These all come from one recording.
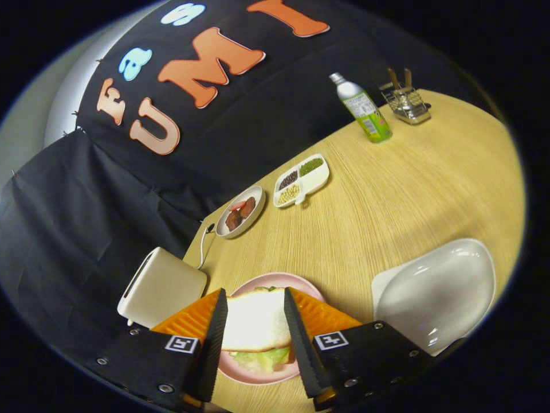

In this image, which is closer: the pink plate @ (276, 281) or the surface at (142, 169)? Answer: pink plate @ (276, 281)
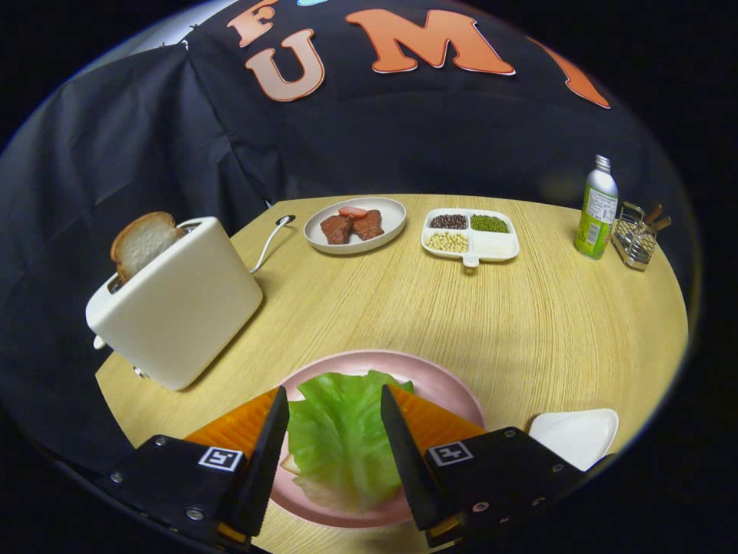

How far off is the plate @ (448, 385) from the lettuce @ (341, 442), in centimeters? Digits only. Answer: 10.2
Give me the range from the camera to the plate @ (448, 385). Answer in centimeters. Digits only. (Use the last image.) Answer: 18.7
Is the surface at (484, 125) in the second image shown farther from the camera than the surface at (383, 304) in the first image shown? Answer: yep
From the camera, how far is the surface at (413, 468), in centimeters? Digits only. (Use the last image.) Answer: 6.1
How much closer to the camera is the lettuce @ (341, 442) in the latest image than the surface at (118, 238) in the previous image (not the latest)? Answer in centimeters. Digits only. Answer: 60.5
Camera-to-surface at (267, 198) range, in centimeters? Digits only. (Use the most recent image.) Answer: 98.0
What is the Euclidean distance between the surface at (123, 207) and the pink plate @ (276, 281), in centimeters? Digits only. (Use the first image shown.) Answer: 111.9
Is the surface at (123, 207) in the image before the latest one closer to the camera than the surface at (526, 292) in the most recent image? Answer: nope
